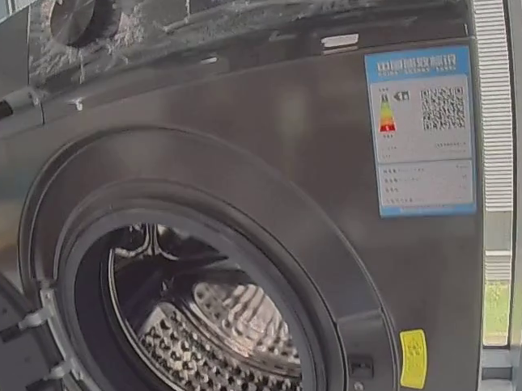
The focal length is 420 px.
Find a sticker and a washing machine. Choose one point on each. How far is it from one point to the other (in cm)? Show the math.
Sticker: pixel (418, 92), depth: about 25.4 cm
Washing machine: pixel (218, 153), depth: about 31.1 cm
Difference across the image: about 14.2 cm
Depth difference = 31.1 - 25.4 = 5.7 cm
Total distance = sqrt(difference across the image^2 + depth difference^2) = sqrt(14.2^2 + 5.7^2) = 15.3 cm
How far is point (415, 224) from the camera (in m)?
0.288
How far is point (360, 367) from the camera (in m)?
0.353
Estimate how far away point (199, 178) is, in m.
0.328
